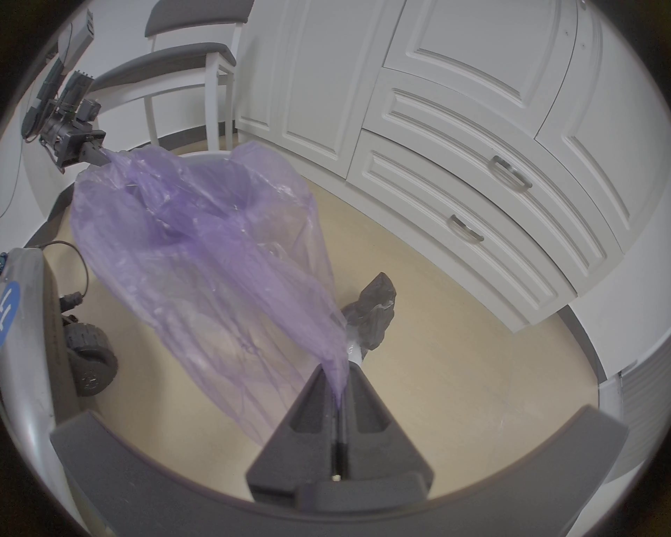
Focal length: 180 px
Find the real distance, not the image one, between the spot at <480, 215> and the spot at <316, 168>. In millimeters, please. Number only.
=> 564
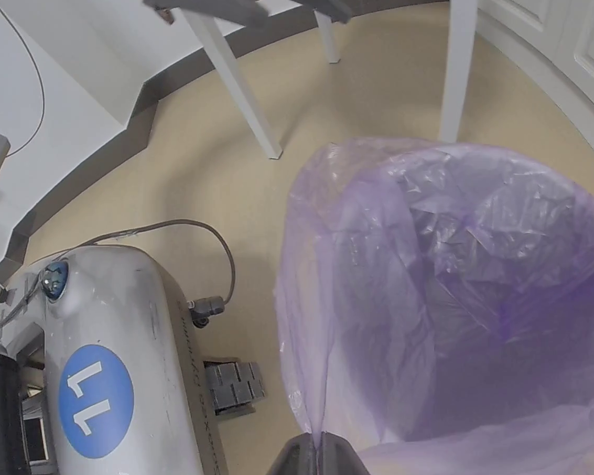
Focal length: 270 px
Find the real distance, not the image one, between the spot at <413, 112> and the spot at <76, 162>. In millimeters, please. Number only.
=> 995
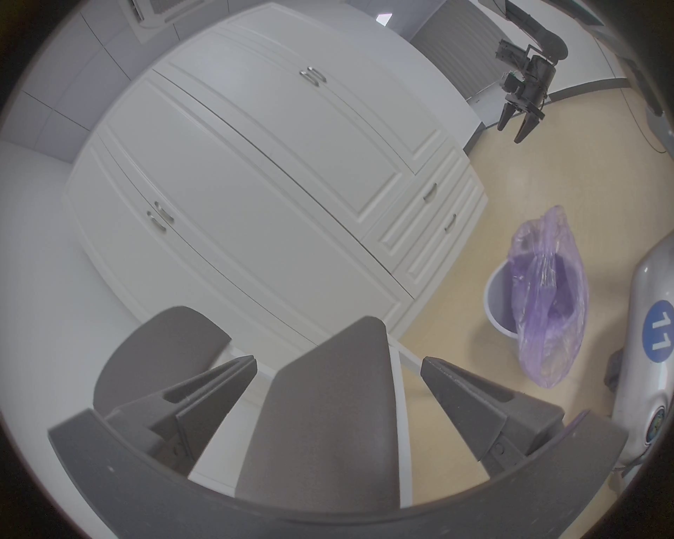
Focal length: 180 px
Find the real distance, not the image one, between the spot at <405, 144> and the spot at <334, 377>. In millimeters, please. Number only.
=> 868
